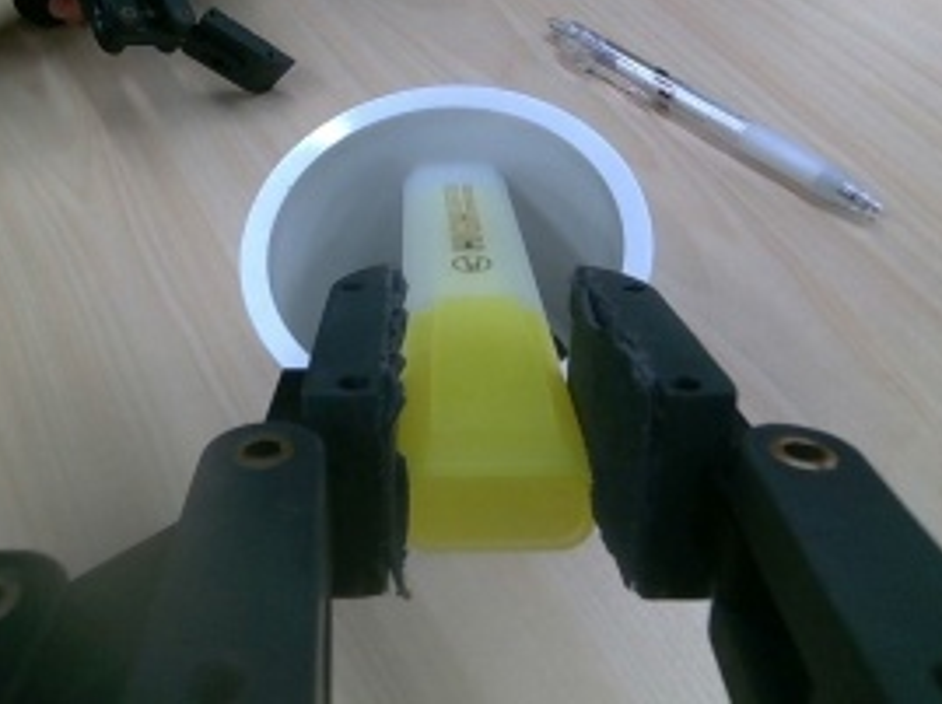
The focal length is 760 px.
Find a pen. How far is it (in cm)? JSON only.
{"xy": [593, 54], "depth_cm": 30.6}
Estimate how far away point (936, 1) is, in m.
0.31
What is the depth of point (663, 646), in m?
0.20
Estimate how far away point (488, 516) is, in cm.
8.8
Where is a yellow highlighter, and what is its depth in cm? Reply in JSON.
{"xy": [488, 432], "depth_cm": 9.1}
